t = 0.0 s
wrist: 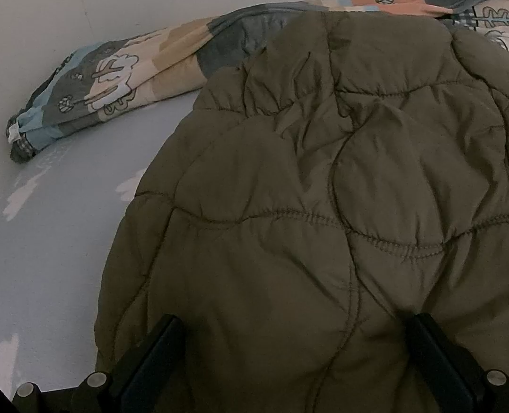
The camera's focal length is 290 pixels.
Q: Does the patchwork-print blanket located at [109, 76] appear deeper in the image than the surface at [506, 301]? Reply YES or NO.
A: YES
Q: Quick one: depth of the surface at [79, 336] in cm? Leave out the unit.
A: 21.6
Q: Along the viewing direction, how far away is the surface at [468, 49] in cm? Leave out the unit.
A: 14.3
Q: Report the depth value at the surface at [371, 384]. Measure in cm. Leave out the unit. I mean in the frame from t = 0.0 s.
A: 8.6
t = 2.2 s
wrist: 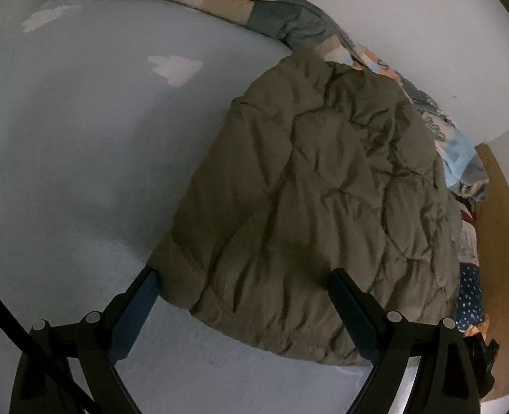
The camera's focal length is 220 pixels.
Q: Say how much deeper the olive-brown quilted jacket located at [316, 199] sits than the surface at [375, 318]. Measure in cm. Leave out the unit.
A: 6.5
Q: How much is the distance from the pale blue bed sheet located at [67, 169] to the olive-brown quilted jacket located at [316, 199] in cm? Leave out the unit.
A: 19.9
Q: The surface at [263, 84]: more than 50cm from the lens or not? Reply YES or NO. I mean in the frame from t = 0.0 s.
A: NO
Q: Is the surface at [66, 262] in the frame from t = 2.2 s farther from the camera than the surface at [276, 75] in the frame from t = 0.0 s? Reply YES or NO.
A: NO
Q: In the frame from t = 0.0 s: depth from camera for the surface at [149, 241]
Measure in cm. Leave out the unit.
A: 15.1
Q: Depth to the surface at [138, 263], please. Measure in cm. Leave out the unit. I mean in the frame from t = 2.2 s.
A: 14.5
